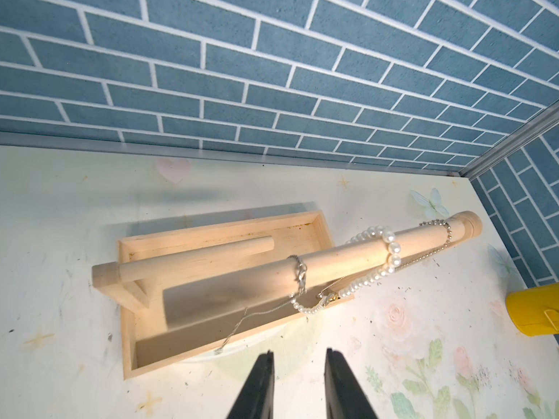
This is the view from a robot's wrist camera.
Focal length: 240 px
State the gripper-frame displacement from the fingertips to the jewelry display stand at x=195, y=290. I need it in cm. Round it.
left: 5 cm, up: 0 cm, forward: 3 cm

